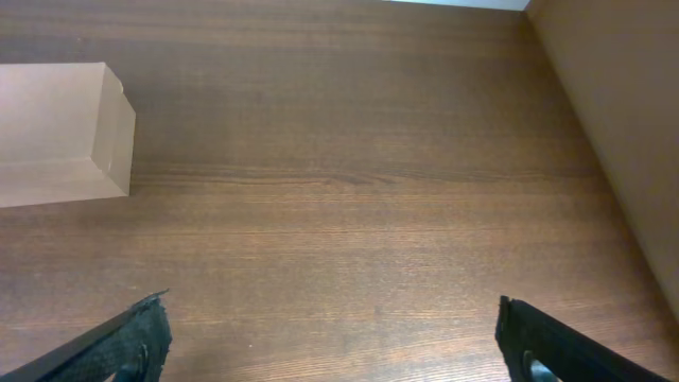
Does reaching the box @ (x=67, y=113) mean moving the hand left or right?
left
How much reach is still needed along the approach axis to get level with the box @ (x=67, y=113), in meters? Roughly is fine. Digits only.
0.29
